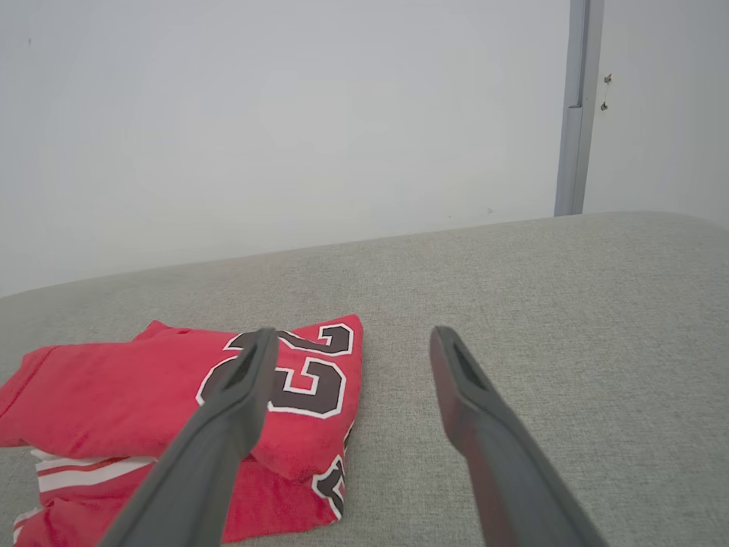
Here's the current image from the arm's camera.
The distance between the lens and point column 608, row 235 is 40 cm.
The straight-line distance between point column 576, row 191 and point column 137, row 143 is 75 cm.
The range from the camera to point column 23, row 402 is 21 cm.
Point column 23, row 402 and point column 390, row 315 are 25 cm apart.
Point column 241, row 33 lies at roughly 52 cm from the camera.
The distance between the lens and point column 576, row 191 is 67 cm.
